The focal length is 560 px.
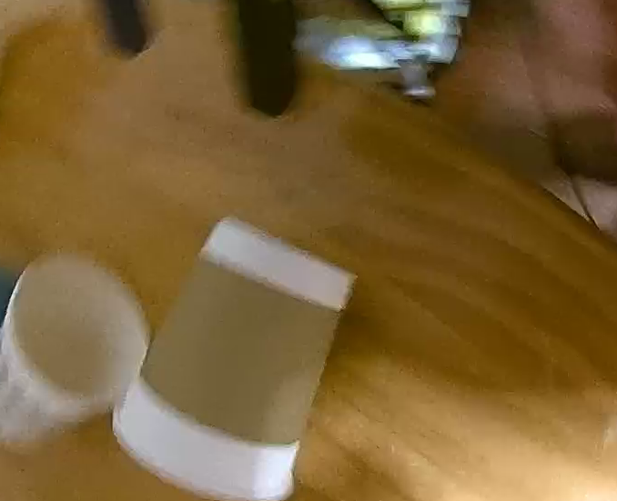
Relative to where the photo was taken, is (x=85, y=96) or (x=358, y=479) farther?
(x=85, y=96)

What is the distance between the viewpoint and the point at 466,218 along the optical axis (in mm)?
203

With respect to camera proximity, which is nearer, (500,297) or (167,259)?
(500,297)

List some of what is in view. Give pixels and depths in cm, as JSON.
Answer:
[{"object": "brown-sleeved white cup", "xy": [237, 365], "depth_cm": 18.1}]

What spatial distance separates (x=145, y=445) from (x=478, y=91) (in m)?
0.859

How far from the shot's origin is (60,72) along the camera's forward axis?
12.33 inches

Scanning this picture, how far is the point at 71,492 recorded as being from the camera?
0.292 metres

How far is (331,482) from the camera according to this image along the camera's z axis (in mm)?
219

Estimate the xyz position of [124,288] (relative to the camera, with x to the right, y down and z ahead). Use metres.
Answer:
(-0.094, 0.016, 0.275)

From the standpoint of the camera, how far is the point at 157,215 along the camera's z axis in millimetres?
267

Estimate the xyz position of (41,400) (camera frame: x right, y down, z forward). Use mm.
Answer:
(-119, 60, 221)

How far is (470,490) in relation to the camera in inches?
7.63

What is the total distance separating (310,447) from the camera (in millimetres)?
225

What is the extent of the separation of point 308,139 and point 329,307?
7.9cm

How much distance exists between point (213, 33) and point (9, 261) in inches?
7.43

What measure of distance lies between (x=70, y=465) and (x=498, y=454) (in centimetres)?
24.2

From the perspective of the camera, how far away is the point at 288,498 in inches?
8.98

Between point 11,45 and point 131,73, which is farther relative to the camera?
point 11,45
